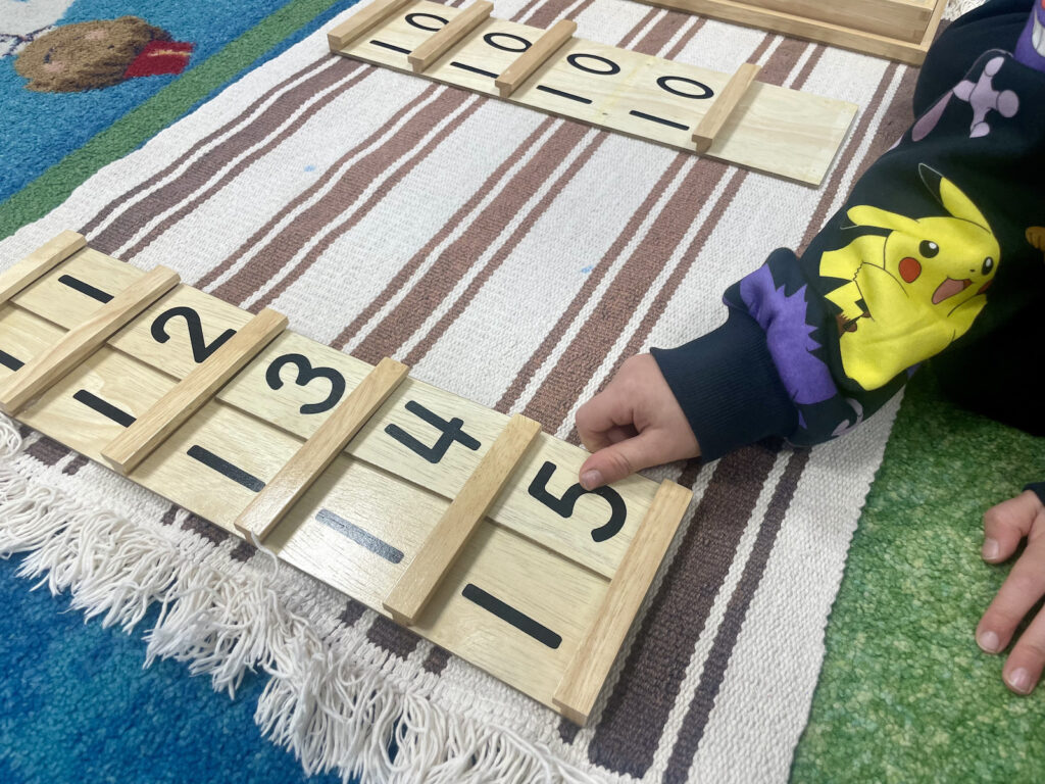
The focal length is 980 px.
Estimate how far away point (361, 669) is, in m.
0.689
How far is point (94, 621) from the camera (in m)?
0.714
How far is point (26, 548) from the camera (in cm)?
73.8
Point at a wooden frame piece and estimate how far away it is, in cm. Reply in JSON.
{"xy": [620, 604], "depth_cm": 68.4}
